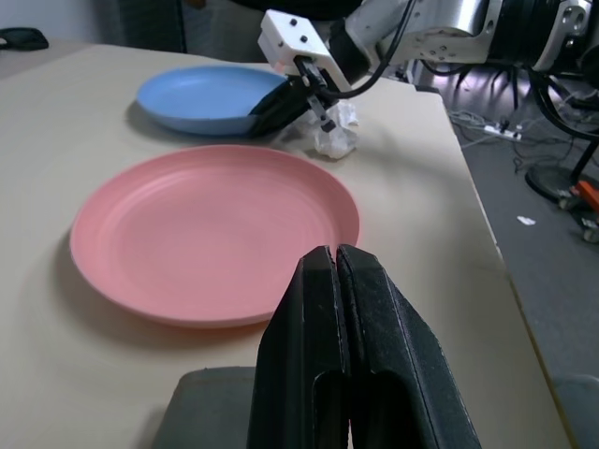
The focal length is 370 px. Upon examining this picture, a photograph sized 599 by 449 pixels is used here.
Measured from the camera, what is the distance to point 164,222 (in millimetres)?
285

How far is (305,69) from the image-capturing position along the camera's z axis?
1.076ft

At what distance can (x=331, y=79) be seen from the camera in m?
0.356

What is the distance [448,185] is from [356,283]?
32.1 centimetres

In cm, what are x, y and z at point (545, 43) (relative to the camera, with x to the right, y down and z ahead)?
(19.4, -14.5, 28.8)

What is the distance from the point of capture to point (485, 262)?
0.279 meters

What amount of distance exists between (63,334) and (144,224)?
10.1 cm

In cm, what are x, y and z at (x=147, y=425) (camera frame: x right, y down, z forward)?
(-7.1, 9.3, 17.0)

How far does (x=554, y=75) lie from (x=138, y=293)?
14.42 inches

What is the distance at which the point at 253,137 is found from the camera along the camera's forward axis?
0.410 metres

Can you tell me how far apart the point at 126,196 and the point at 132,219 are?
0.028 meters

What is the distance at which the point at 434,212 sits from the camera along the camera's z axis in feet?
1.059

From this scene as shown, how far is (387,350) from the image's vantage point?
0.061 metres

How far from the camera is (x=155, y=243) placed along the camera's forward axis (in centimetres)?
26.6

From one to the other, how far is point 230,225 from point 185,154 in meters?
0.097

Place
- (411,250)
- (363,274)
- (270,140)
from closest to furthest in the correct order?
(363,274) → (411,250) → (270,140)

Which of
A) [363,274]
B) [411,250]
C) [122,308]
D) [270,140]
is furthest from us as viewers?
[270,140]

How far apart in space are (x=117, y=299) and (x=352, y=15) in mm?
328

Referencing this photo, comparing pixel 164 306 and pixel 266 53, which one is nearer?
pixel 164 306

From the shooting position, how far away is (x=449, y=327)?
0.231 metres

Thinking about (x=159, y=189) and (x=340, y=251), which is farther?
(x=159, y=189)

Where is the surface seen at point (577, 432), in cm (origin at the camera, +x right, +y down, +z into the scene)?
(14.0, 10.5, 18.4)

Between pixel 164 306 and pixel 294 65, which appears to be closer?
pixel 164 306
